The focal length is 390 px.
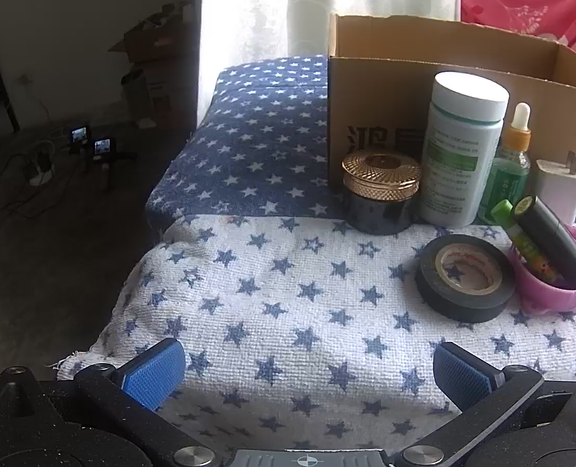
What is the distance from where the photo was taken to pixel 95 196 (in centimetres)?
117.3

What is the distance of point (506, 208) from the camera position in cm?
17.6

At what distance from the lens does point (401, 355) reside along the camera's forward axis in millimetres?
159

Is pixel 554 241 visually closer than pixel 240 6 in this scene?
Yes

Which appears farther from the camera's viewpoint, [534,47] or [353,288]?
[534,47]

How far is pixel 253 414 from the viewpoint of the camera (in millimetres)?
157

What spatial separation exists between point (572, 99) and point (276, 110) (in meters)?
0.259

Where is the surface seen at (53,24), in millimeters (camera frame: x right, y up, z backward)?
(-1128, 1008, -1413)

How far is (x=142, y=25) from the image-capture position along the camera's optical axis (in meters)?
1.122

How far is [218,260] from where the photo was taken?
206mm

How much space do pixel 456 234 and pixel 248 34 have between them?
499 millimetres

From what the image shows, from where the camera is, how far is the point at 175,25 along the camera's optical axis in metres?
1.040

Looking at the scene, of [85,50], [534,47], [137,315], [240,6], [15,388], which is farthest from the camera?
[85,50]

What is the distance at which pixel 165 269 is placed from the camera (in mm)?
207

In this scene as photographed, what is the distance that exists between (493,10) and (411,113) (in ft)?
4.578

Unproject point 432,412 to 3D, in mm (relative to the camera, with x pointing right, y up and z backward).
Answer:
(61, -76, -146)

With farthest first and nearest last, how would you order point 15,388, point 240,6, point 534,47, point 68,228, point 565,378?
point 68,228 → point 240,6 → point 534,47 → point 565,378 → point 15,388

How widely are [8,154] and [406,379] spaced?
204.1 centimetres

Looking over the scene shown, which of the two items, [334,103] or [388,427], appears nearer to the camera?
[388,427]

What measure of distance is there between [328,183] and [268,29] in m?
0.441

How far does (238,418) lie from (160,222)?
0.155 metres

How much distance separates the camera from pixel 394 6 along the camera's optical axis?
39.81 inches

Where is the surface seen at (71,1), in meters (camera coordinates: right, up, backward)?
(-1.009, 1.076, -1.353)
